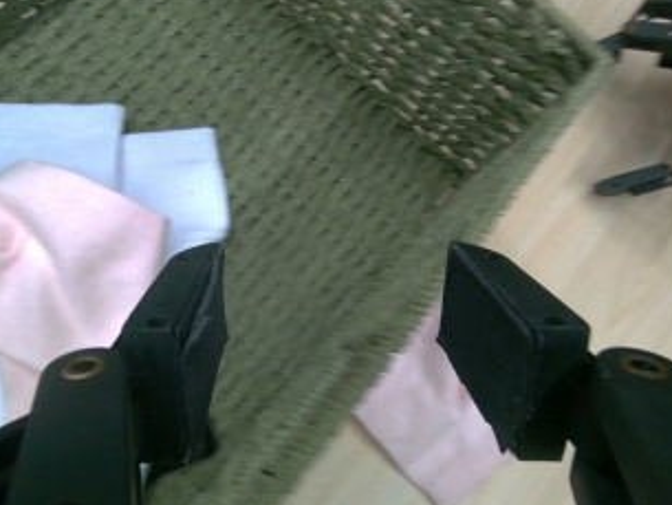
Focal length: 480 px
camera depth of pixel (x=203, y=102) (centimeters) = 26.8
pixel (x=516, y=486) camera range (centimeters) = 27.2
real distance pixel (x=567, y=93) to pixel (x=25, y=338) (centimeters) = 23.6
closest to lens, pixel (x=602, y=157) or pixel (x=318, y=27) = pixel (x=318, y=27)
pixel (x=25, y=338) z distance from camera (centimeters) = 17.8
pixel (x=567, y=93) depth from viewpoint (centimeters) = 19.7
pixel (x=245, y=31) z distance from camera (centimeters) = 28.7
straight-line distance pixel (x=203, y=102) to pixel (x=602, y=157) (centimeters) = 27.1
